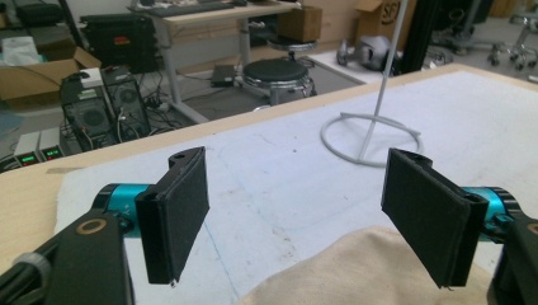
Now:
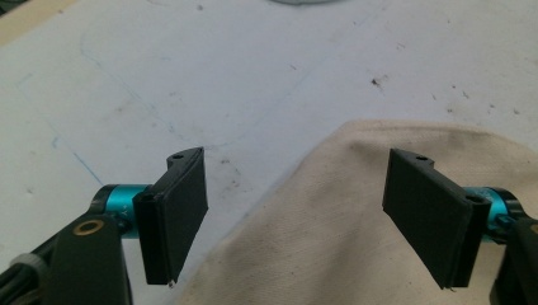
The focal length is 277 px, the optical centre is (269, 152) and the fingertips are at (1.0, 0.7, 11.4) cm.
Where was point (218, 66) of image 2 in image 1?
[297, 185]
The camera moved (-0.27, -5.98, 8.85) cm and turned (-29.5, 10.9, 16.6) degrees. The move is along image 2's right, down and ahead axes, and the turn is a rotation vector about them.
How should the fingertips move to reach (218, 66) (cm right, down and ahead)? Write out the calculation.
Match in image 1: (297, 185)
Lens distortion: small
With the camera's turn undone = (297, 185) rotated by (29.5, -10.9, -16.6) degrees = (231, 36)
Parallax in y = 36 - 66 = -30 px
Pixels from centre = 36 - 152 = -116 px
Depth = (focal length * move down - pixels from centre * move ahead) / parallax = (277 * (-5.98) - (-116) * 8.85) / (-30) = (-1656.46 - (-1026.6)) / (-30) = -629.86 / (-30) = 21.0 cm
Right of the camera = (x - centre x) * depth / focal length = (218 - 269) * 21.0 / 277 = -3.9 cm
Down from the camera = (y - centre y) * depth / focal length = (66 - 152) * 21.0 / 277 = -6.5 cm
Offset = (right, down, depth) - fingertips = (-3.9, -6.5, 21.0) - (1.0, 0.7, 11.4) = (-4.9, -7.2, 9.6) cm
If I closed now, would that point be between the fingertips? no
